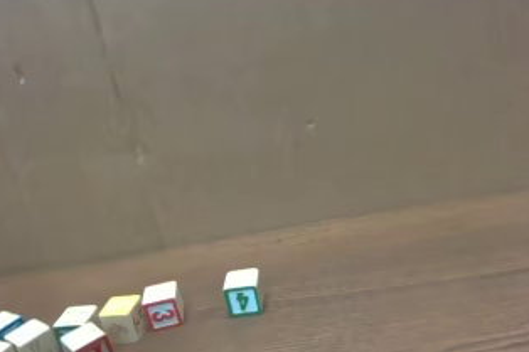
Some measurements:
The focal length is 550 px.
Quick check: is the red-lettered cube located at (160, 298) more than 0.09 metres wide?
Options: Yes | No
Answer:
No
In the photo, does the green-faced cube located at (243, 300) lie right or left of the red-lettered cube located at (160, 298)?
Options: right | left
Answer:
right
